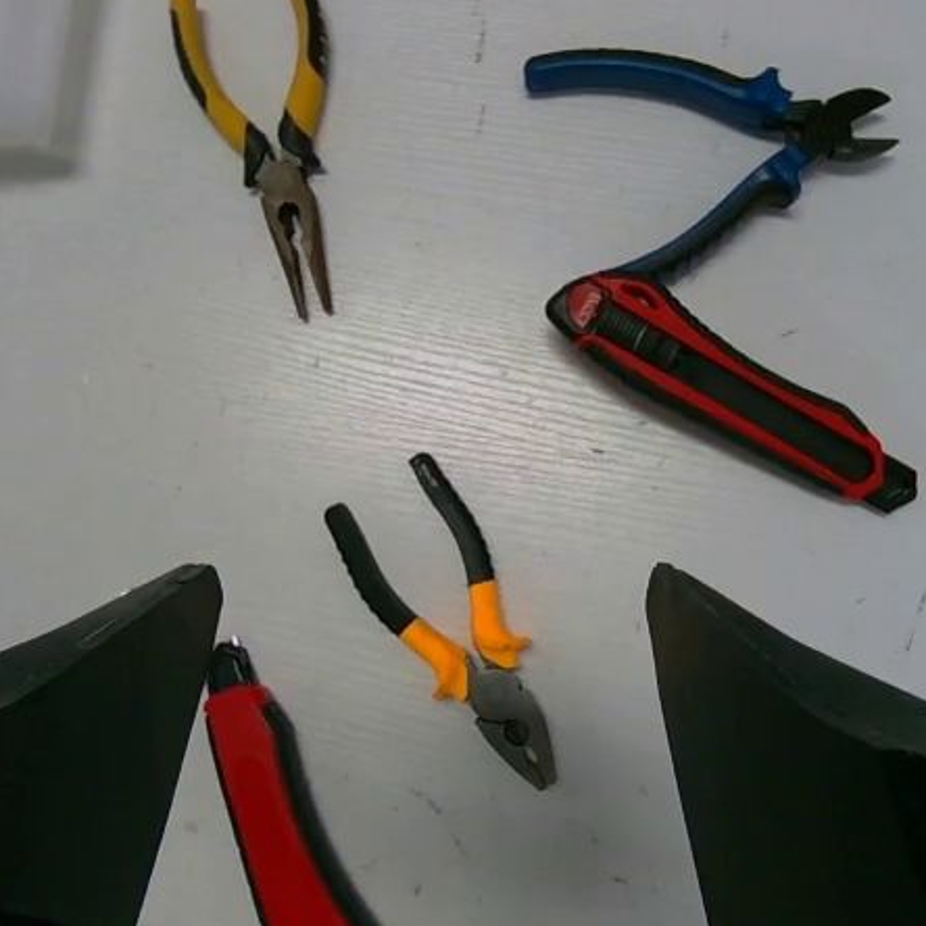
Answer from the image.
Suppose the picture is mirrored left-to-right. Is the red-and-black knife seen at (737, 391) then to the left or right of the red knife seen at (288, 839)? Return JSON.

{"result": "left"}

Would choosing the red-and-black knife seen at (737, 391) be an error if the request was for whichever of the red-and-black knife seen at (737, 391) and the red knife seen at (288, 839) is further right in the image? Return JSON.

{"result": "no"}

